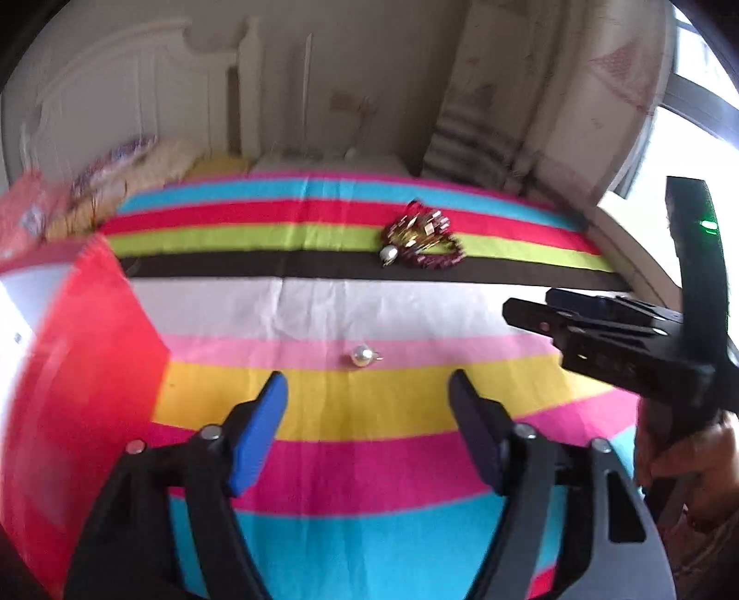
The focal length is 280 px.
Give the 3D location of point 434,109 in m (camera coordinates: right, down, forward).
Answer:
(0.263, -0.776, 0.924)

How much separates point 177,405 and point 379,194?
34.3 centimetres

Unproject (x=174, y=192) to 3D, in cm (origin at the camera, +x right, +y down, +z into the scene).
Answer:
(-30.5, -17.4, 34.4)

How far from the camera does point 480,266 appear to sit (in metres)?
0.28

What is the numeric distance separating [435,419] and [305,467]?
0.264 ft

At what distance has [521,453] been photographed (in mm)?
65

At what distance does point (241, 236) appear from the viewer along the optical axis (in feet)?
0.88

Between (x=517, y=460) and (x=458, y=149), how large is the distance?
86.6 cm

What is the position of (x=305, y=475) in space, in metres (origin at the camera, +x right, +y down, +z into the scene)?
(-0.033, 0.090, 0.126)

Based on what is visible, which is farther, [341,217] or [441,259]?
[341,217]

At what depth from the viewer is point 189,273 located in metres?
0.22

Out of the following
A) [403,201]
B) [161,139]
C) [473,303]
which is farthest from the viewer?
[161,139]

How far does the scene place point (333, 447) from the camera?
0.457ft

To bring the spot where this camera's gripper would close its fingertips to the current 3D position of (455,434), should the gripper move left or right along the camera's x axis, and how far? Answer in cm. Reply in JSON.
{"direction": "right", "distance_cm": 5.2}

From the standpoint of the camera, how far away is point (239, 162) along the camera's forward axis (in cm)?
86.3

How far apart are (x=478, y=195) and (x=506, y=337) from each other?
317mm

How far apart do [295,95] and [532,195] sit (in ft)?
2.89

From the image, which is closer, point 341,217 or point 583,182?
point 341,217

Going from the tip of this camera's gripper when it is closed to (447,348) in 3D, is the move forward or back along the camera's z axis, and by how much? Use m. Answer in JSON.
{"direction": "forward", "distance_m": 0.067}

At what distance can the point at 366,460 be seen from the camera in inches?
5.36

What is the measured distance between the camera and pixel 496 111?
2.043ft

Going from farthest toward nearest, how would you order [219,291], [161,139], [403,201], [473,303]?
[161,139]
[403,201]
[473,303]
[219,291]

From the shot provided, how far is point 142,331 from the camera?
128 mm

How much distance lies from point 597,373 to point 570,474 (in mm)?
65

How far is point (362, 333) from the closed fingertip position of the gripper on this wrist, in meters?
0.07

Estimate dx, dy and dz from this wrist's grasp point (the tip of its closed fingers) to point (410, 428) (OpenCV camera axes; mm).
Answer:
(25, 38, 22)
